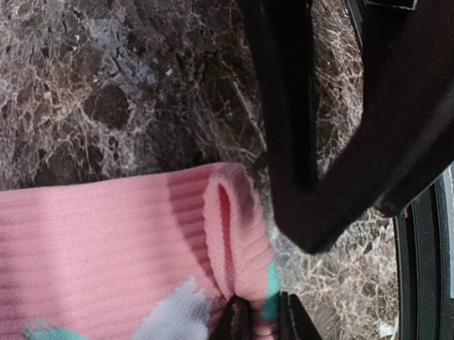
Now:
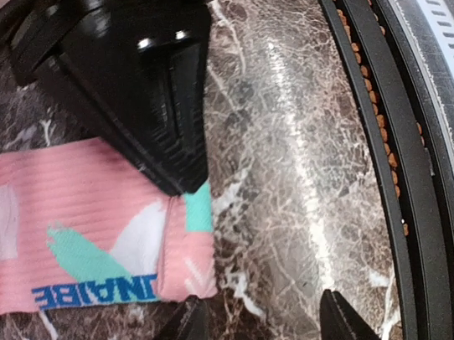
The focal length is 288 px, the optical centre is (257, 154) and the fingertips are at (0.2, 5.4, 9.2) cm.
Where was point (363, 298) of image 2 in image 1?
out of view
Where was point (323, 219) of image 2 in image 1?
[348, 279]
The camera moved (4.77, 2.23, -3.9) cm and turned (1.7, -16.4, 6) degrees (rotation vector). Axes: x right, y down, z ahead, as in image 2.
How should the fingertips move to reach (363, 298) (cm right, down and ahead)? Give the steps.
Match in image 1: out of view, so can't triangulate
Estimated depth ≈ 13.4 cm
Right of the camera ≈ 5.7 cm
Down from the camera ≈ 7.7 cm
From the fingertips = (right, down, depth) − fingertips = (5.7, 7.7, 13.4) − (0.2, 5.4, 9.2) = (5.5, 2.3, 4.2) cm
Is that point where the fingertips would close? no
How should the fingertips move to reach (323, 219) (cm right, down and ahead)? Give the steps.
Match in image 1: (348, 279)
Lens distortion: significant, but it mostly cancels in the depth
Without the rotation = (348, 279) rotated by (-1.7, 16.4, -6) degrees = (469, 293)
Shift in x = 469 − 323 = 146 px
Pixels from centre = 469 − 257 = 212 px
Depth = (focal length × move right − pixels from centre × move ahead) ÷ shift = (288 × 4.77 − 212 × (-3.9)) ÷ 146 = (1373.76 − (-826.8)) ÷ 146 = 2200.56 ÷ 146 = 15.1 cm
Right of the camera ≈ 3.6 cm
Down from the camera ≈ 3.6 cm
From the fingertips = (right, down, depth) − fingertips = (3.6, 3.6, 15.1) − (0.2, 5.4, 9.2) = (3.4, -1.8, 5.9) cm
Is that point where the fingertips would close? no
